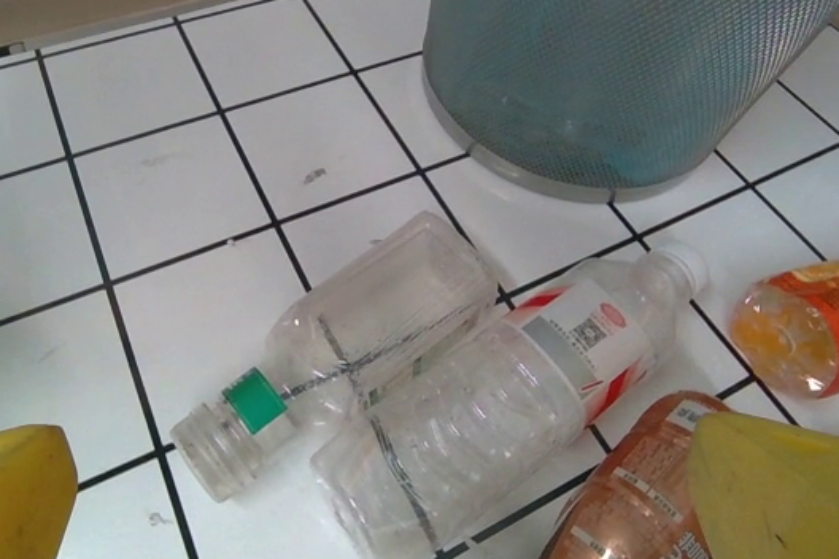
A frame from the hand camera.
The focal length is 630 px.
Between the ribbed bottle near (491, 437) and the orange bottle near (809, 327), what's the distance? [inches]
6.8 inches.
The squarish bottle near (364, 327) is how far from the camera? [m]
0.286 metres.
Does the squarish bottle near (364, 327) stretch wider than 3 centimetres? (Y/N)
Y.
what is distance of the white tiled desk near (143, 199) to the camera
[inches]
15.0 inches.
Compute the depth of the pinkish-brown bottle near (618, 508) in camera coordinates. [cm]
25.2 centimetres.
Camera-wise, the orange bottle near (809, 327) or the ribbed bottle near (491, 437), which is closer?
The ribbed bottle.
